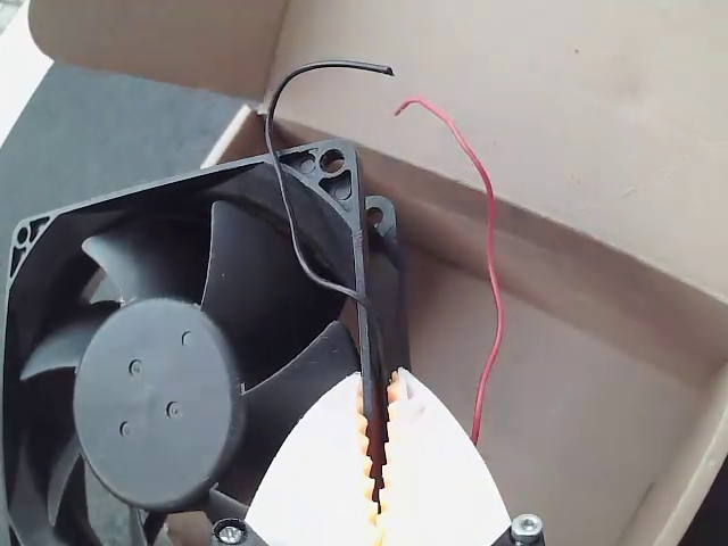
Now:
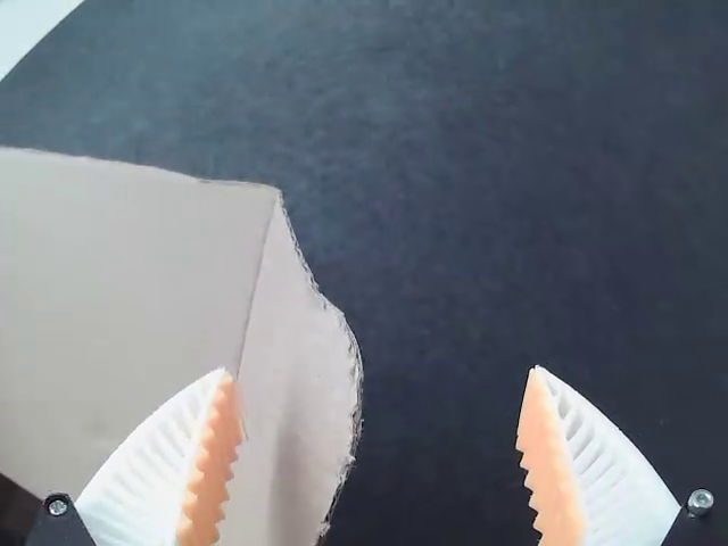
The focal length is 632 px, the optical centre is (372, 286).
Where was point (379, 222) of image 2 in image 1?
out of view
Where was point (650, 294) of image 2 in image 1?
out of view
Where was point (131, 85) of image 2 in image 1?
out of view
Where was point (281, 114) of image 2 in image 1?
out of view
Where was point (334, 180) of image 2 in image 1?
out of view
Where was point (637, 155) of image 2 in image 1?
out of view
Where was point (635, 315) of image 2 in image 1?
out of view
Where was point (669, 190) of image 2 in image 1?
out of view
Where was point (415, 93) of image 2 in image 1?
out of view
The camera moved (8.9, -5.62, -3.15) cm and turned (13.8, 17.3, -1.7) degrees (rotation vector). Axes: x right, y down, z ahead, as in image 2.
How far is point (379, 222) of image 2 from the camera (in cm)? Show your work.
Match in image 1: out of view, so can't triangulate
Depth ≈ 38.3 cm
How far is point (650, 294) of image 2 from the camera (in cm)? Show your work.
Match in image 1: out of view, so can't triangulate
Depth ≈ 33.3 cm
